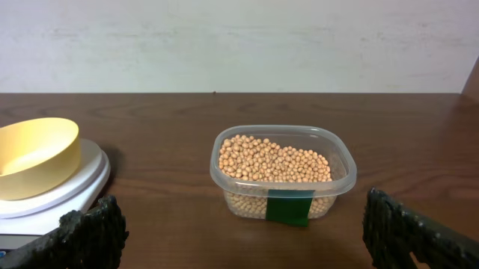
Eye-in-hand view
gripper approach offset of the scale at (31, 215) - 13.1 centimeters
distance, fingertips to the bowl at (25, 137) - 36.1 centimeters
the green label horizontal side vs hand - Right
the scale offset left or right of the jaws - Left by 23.0 centimeters
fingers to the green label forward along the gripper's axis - 13.6 centimeters
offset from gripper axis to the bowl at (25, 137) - Left by 28.3 centimeters, down by 6.6 centimeters
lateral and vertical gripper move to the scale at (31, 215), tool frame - Left by 23.0 centimeters, down by 12.3 centimeters
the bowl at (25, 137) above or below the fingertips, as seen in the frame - Above
